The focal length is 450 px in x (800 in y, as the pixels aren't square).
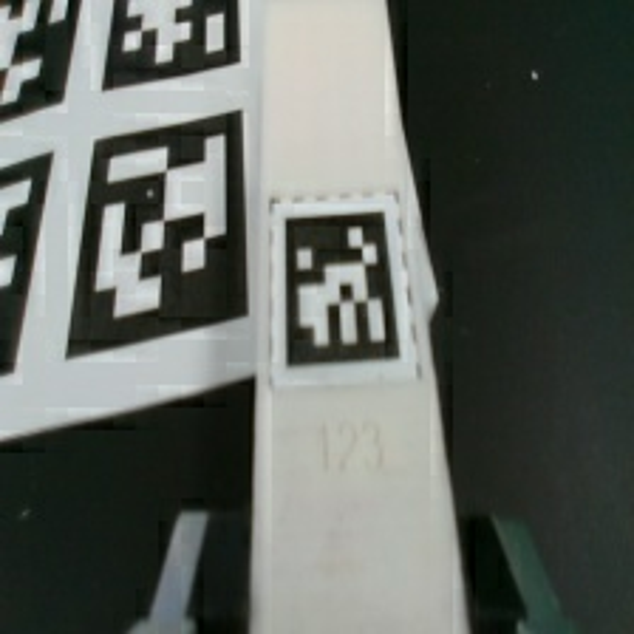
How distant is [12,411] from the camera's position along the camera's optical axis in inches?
4.45

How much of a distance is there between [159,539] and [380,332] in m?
0.061

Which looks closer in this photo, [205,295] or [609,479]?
[609,479]

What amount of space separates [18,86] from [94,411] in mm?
91

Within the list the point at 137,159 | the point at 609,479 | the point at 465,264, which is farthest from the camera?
the point at 137,159

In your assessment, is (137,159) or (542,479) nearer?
(542,479)

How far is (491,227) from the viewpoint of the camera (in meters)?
0.124

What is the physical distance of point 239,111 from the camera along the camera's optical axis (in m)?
0.146

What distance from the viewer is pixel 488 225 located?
0.407ft

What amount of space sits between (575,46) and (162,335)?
0.455 feet

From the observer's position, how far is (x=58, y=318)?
0.122 metres

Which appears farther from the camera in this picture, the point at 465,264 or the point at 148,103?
the point at 148,103

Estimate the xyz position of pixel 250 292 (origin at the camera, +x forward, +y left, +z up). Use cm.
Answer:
(12.1, 1.9, 0.3)

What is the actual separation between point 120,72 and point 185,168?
4.0 centimetres

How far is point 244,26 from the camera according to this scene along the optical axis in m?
0.162

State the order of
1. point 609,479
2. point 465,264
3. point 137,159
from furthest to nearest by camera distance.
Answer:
point 137,159 → point 465,264 → point 609,479

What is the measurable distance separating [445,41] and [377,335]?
0.342 feet

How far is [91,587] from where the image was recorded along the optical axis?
0.097 m

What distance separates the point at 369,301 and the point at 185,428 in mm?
58

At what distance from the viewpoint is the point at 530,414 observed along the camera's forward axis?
0.342 feet

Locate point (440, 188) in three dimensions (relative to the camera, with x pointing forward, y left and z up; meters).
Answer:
(0.130, -0.034, 0.020)

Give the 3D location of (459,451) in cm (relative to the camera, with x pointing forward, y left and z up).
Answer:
(10.2, -3.2, -1.8)

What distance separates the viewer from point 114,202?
136mm
